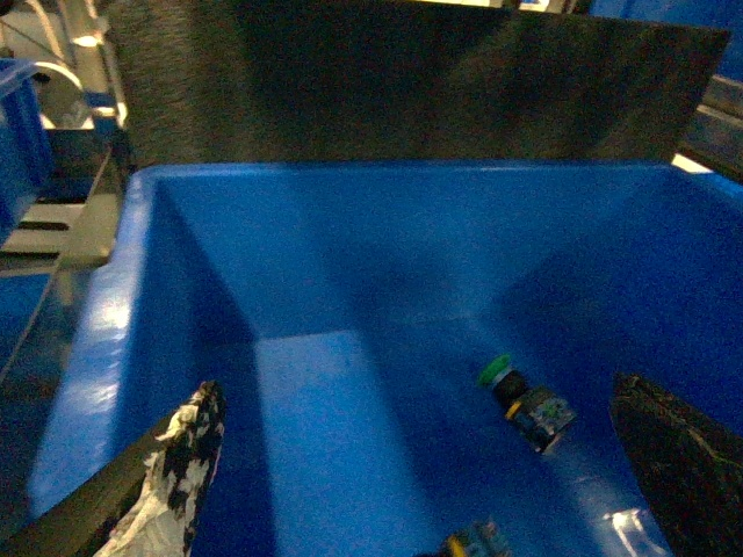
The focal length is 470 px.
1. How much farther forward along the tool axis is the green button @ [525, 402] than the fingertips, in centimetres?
The green button @ [525, 402]: 19.6 cm.
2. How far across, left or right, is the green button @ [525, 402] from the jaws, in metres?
It's 0.104 m right.
